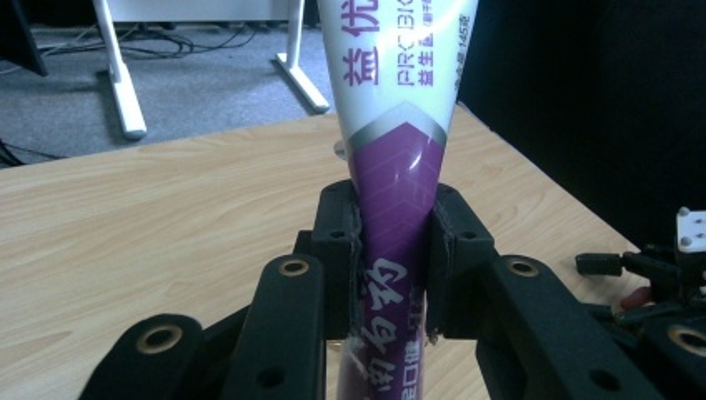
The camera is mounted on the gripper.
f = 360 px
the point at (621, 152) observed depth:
1148 mm
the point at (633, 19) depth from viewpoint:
1043 mm
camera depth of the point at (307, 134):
477 mm
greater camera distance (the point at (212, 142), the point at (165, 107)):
The point at (165, 107)
